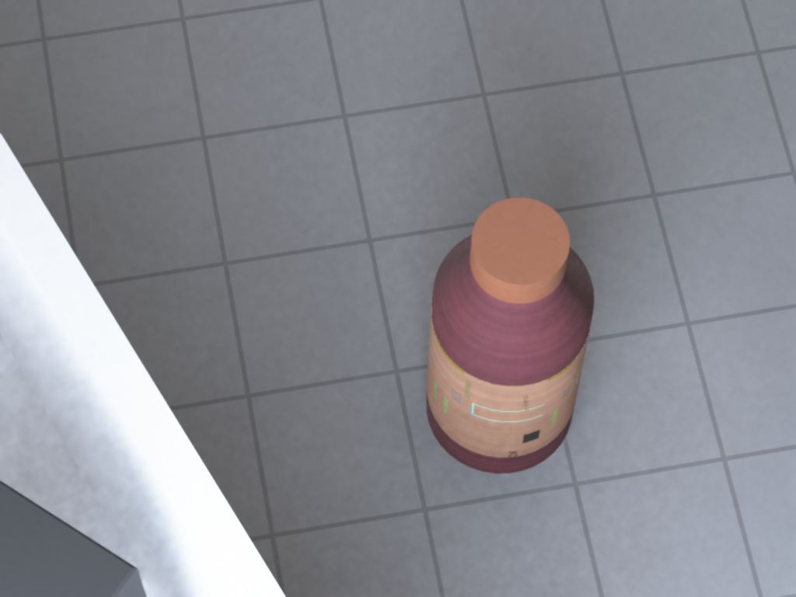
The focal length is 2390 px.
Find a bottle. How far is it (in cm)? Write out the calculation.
Pixel: (507, 339)
Edges: (431, 324), (586, 346)
Span in pixels = sqrt((586 - 431)^2 + (346 - 324)^2) = 157 px
Real span ≈ 5.0 cm
Depth = focal length * real span / span in pixels = 2390 * 5.0 / 157 = 76.1 cm
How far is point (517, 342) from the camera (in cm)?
74.3
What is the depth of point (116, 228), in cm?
86.8
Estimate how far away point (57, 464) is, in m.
0.823
